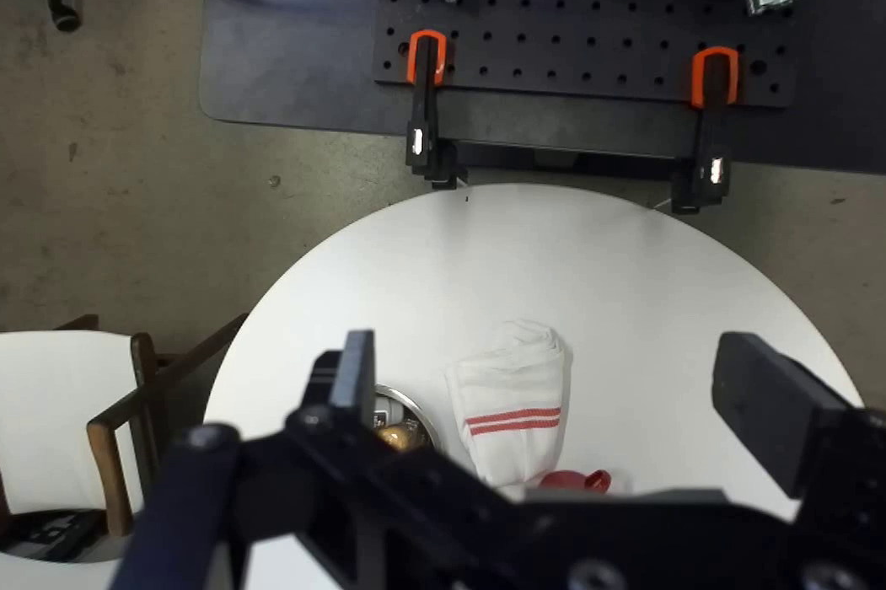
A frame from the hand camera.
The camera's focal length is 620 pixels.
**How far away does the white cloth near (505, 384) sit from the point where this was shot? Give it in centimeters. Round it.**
68cm from the camera.

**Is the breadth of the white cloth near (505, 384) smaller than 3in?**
No

